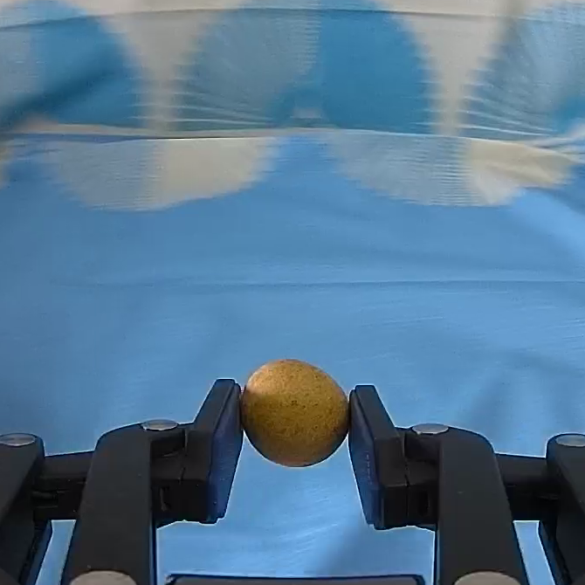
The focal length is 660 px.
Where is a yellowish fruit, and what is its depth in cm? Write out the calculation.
Position in the image: (296, 423)
Edge pixels: (295, 360), (295, 467)
Apparent size = 467 - 360 = 107 px
Actual size ~ 2.2 cm
Depth = focal length * actual size / apparent size = 660 * 2.2 / 107 = 13.6 cm
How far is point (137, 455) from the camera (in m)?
0.088
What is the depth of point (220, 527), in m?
0.297
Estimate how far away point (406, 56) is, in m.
0.611
